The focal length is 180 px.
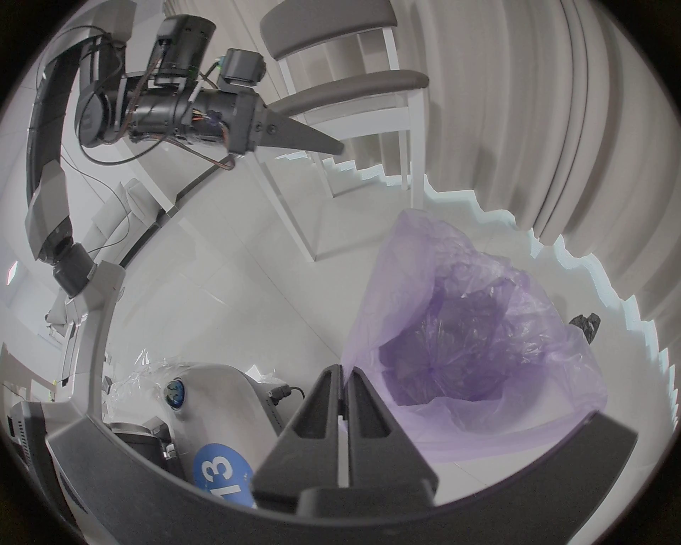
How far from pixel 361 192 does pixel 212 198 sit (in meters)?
1.510

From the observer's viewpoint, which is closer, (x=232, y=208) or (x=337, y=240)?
(x=337, y=240)

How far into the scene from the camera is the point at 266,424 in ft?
0.610

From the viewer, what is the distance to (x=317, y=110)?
23.6 centimetres

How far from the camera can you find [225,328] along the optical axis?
56.1 cm

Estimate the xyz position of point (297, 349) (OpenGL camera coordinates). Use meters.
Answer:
(-0.112, -0.199, -0.455)

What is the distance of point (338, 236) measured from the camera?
65.8cm

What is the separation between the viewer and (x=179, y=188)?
6.732 feet

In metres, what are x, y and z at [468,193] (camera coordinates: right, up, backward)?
(0.523, 0.325, -0.619)

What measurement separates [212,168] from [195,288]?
2.663 metres

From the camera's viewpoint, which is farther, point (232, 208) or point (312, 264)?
point (232, 208)

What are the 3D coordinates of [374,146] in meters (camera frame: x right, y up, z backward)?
(0.163, 0.594, -0.752)

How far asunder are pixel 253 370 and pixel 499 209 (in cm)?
95.1

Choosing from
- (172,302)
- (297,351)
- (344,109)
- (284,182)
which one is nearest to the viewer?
(344,109)

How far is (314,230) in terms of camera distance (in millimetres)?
716

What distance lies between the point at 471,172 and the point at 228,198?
5.208 feet

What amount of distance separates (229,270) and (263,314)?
334 mm

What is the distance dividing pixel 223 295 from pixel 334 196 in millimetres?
653

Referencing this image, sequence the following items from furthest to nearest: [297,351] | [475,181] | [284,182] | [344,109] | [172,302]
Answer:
1. [284,182]
2. [172,302]
3. [475,181]
4. [297,351]
5. [344,109]

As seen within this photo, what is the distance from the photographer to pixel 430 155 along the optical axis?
23.09 inches

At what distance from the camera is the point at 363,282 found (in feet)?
1.740

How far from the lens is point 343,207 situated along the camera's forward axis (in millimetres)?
757
